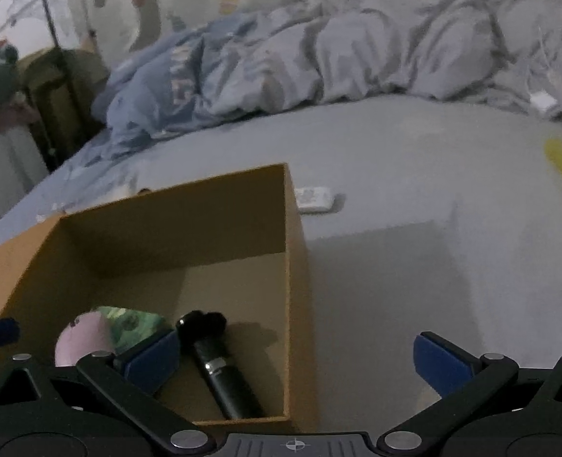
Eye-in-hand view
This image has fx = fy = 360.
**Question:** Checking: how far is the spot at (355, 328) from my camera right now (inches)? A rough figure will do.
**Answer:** Around 11in.

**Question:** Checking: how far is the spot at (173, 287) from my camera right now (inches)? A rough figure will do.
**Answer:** Around 14in.

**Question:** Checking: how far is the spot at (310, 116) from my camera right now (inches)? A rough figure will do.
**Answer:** Around 28in.

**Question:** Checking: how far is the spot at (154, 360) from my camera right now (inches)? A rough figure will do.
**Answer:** Around 4in.

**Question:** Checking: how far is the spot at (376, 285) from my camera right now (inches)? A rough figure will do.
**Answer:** Around 12in.

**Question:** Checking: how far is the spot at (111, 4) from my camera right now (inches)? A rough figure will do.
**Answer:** Around 44in.

